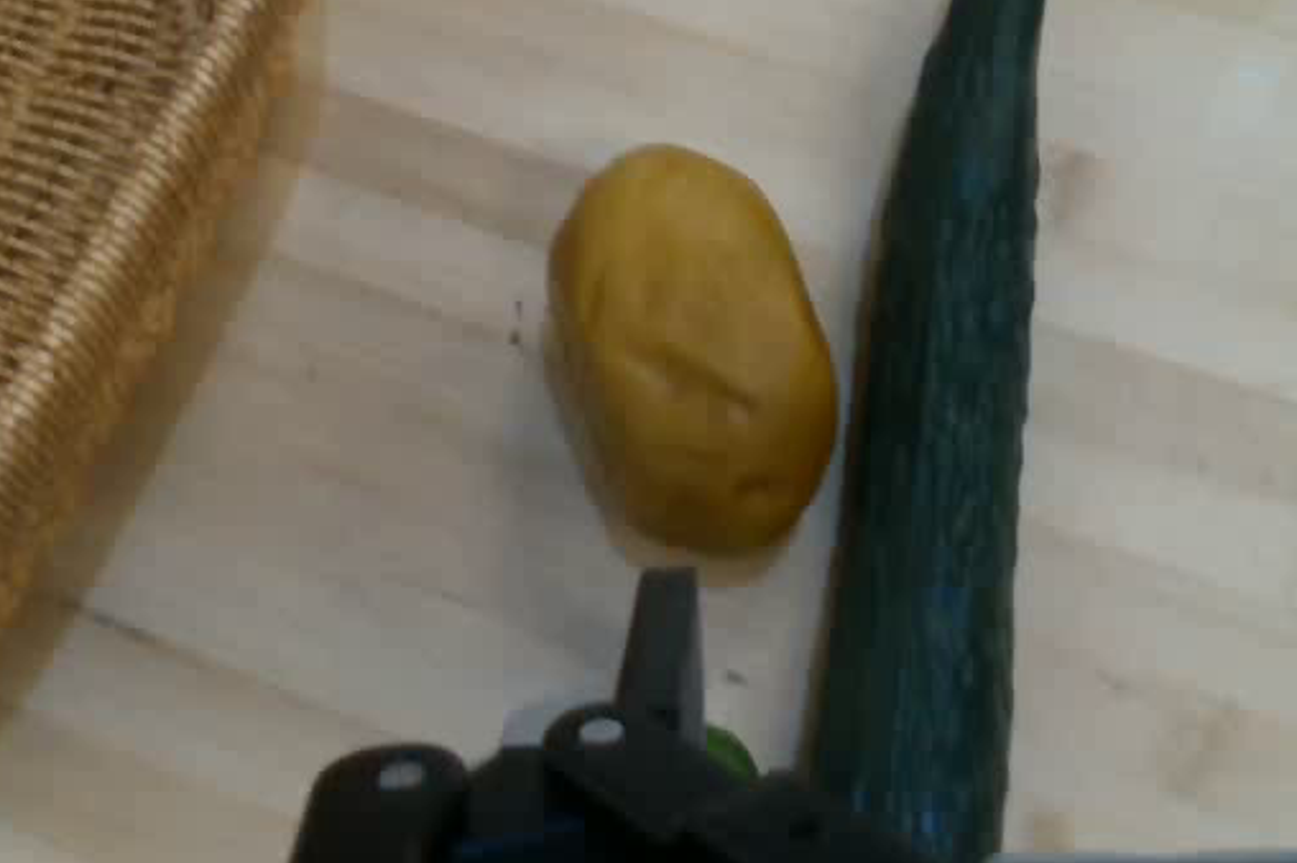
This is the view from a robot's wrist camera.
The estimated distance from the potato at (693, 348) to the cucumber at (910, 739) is 8.7 centimeters.
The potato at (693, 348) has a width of 5.5 centimeters.
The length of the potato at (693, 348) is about 8.8 centimeters.
